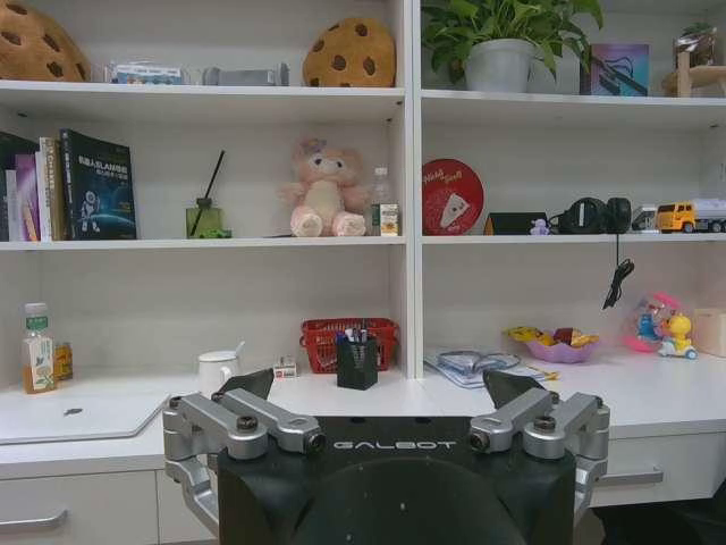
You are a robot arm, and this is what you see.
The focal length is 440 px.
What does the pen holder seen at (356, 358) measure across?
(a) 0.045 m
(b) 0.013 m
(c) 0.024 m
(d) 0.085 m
d
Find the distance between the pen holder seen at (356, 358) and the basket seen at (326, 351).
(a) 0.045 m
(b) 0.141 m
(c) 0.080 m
b
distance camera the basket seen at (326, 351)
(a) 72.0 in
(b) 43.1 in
b
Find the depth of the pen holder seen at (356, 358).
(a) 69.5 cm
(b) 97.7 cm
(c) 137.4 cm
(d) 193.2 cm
b
